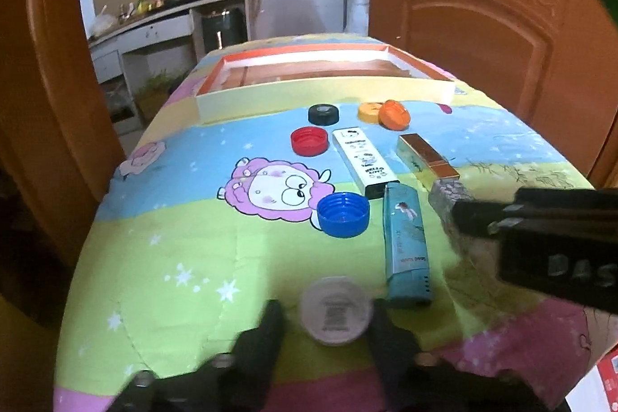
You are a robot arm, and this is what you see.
Is the breadth of the white bottle cap near (336, 310) smaller than 0.047 metres? True or false? Answer: True
The blue cap near (344, 213) — how wide is it in reality? (Unit: m) Roughly is fine. Tell me briefly. Answer: Something like 0.03 metres.
Tell me how far it is between the red cap near (309, 142) and the white bottle cap near (336, 310). (Unit: m) Roughly is fine. Tell me briefly. Answer: Looks like 0.15 metres.
